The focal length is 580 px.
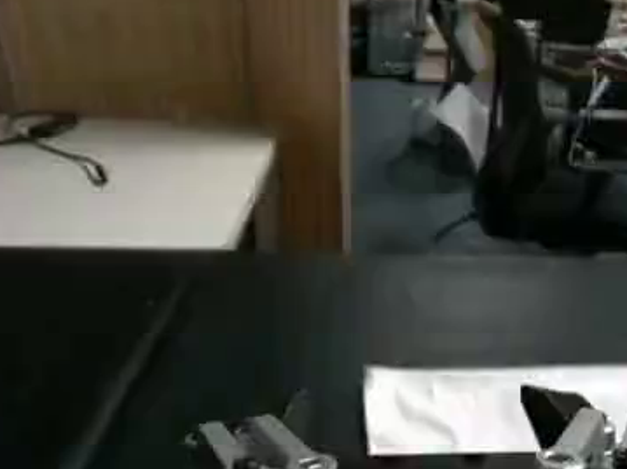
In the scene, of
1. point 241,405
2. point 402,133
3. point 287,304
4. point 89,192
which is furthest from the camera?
point 402,133

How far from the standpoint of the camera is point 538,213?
1.627m

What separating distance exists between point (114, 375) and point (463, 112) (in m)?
3.333

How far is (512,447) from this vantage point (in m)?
0.372

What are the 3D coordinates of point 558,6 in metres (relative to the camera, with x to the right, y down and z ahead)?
(0.965, -0.904, 2.206)

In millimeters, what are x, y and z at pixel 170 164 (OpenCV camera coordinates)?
(-230, -113, 992)

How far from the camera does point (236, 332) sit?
1.707ft

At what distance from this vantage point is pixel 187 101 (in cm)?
142.9

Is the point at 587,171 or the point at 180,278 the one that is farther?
the point at 587,171

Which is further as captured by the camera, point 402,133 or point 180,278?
point 402,133

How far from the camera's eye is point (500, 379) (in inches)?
17.28

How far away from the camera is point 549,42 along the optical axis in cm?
240.1

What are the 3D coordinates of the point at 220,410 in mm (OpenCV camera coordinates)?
(-66, 129, 428)

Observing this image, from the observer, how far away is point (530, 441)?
1.236ft

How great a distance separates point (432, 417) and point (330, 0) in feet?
2.491

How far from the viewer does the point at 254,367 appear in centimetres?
47.2

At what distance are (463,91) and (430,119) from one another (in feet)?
2.200

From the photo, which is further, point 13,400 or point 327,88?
point 327,88

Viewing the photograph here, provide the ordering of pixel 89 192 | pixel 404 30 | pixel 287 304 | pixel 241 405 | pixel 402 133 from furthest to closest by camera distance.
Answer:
pixel 404 30 → pixel 402 133 → pixel 89 192 → pixel 287 304 → pixel 241 405

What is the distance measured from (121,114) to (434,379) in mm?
1180

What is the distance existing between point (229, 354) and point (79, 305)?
0.561ft

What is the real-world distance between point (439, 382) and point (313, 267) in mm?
224

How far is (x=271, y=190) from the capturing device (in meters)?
1.247
